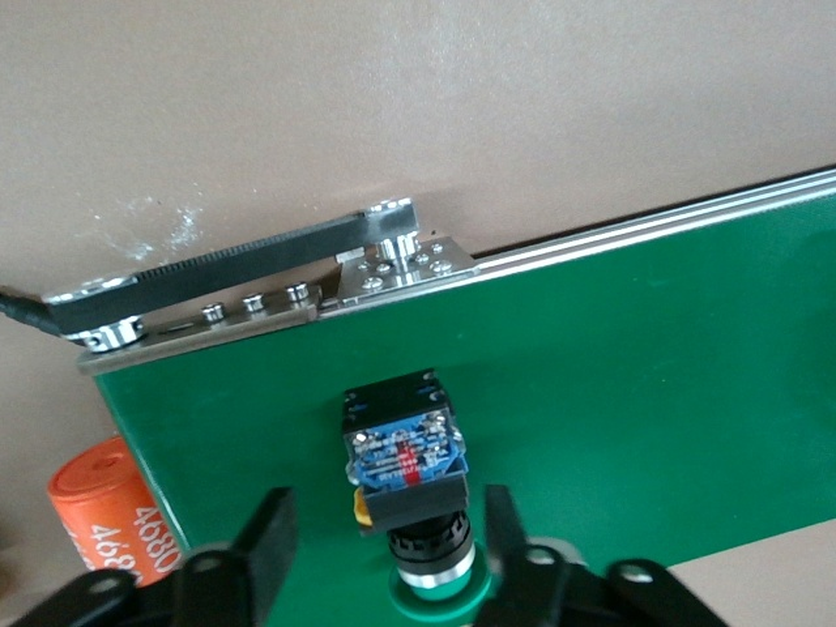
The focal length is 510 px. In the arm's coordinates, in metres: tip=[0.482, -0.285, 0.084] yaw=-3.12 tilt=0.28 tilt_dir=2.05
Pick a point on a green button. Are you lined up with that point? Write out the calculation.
Green button: at (409, 491)
Going straight down, the gripper lands at: (390, 510)
Gap right in the picture: about 0.006 m
Gap up in the picture: about 0.012 m
Picture right, in the arm's axes = (cos(yaw), sin(yaw)) = (cos(-3.12), sin(-3.12)) = (-1.000, -0.022)
Picture up, in the arm's axes = (-sin(yaw), cos(yaw)) = (0.022, -1.000)
Move = gap right * picture right + gap up * picture up = 0.006 * (-1.000, -0.022) + 0.012 * (0.022, -1.000) = (-0.006, -0.012) m
Goal = tip + move = (0.482, -0.285) + (-0.006, -0.012) = (0.476, -0.297) m
Distance to move = sqrt((-0.006)^2 + (-0.012)^2) = 0.013 m
Lined up (within 0.02 m)? 0.013 < 0.02, so yes
